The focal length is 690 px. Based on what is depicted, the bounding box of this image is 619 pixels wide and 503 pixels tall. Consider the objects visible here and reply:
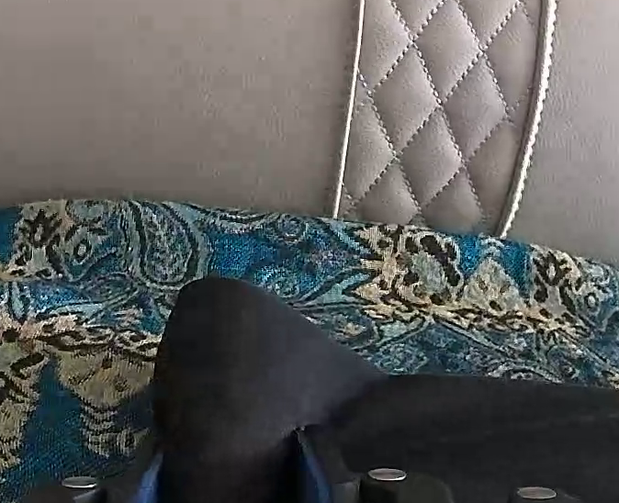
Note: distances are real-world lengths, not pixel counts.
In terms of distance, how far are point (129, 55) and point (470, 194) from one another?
0.16 m

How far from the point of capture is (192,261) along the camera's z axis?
280 mm

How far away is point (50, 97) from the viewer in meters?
0.29

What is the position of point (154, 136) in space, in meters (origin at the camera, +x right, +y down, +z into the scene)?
(-0.067, -0.051, 0.291)

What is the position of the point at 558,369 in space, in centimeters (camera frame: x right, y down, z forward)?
(9.2, 4.2, 23.6)

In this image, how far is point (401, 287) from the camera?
0.29m

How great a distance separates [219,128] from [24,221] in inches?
3.79

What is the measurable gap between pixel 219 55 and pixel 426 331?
0.467 ft

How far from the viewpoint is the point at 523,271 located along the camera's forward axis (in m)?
0.30

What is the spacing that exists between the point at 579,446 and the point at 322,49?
193mm

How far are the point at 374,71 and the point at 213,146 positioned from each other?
0.08m

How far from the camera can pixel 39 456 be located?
172 mm

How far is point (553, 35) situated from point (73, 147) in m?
0.22

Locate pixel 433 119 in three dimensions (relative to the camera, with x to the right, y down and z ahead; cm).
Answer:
(5.5, -5.7, 29.2)

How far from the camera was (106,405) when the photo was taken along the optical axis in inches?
7.66

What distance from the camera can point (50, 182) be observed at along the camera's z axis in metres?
0.30

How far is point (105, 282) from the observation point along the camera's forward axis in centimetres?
26.6

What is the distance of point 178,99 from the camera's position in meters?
0.29
